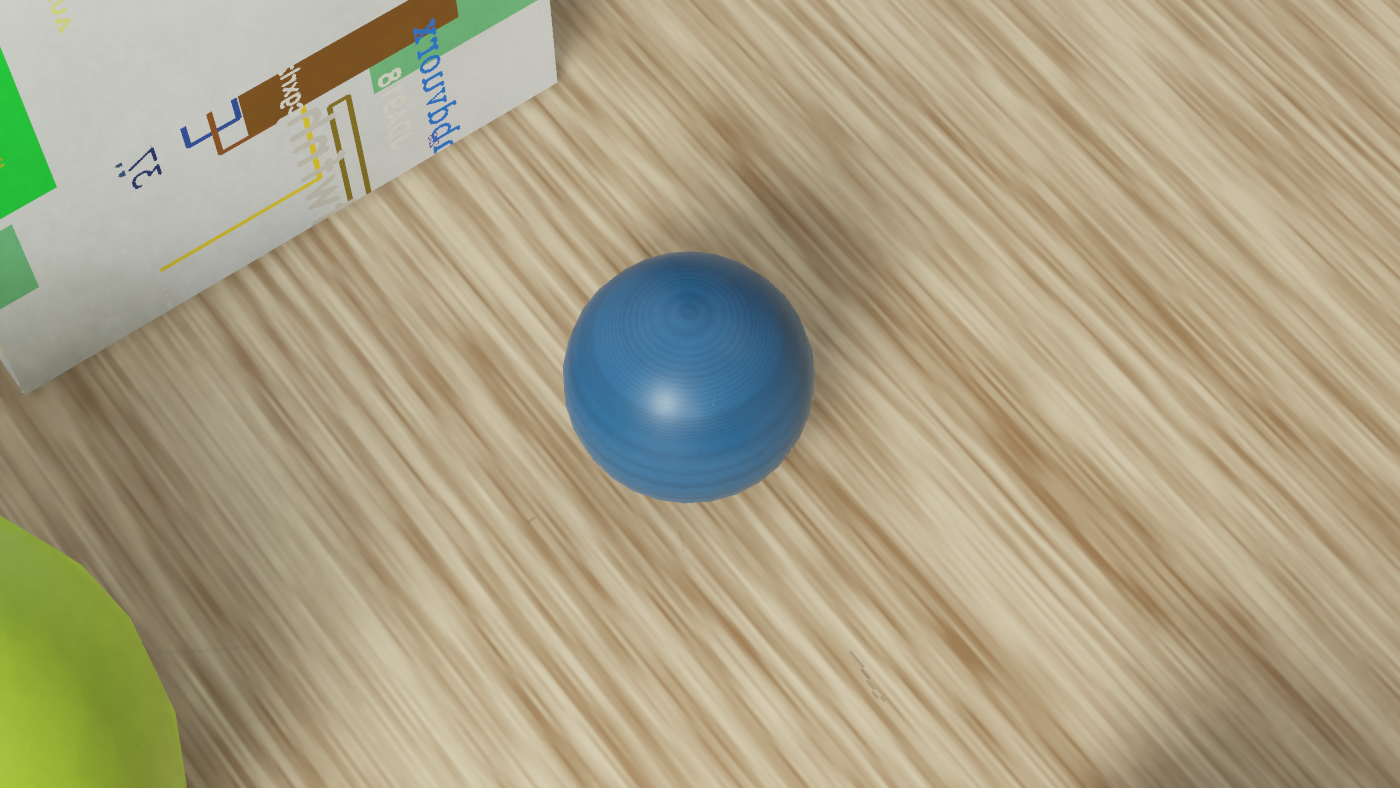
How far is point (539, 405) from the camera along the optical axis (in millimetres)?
365

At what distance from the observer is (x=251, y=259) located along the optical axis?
1.230 ft

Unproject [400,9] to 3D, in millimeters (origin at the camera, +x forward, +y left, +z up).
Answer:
(352, 41, 52)

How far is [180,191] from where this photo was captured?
35.2 centimetres

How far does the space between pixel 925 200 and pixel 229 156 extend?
10.1 cm

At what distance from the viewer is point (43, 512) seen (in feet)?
1.171

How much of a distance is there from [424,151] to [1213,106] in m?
0.117

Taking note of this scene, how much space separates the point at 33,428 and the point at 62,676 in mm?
86

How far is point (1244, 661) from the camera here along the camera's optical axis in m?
0.345

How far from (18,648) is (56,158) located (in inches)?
2.98

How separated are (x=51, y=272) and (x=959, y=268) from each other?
12.7cm

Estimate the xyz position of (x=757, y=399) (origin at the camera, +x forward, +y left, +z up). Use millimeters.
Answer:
(333, -7, -1)

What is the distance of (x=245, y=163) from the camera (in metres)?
0.356

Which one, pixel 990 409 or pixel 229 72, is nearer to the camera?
pixel 229 72

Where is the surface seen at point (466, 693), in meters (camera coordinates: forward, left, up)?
(0.344, 0.031, -0.040)

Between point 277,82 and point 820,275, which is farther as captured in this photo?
point 820,275

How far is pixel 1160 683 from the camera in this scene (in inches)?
13.53

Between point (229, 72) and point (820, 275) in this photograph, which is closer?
point (229, 72)

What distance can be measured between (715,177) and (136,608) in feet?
0.342

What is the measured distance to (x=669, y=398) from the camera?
33.1 cm

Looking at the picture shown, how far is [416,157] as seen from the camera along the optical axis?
0.382 meters
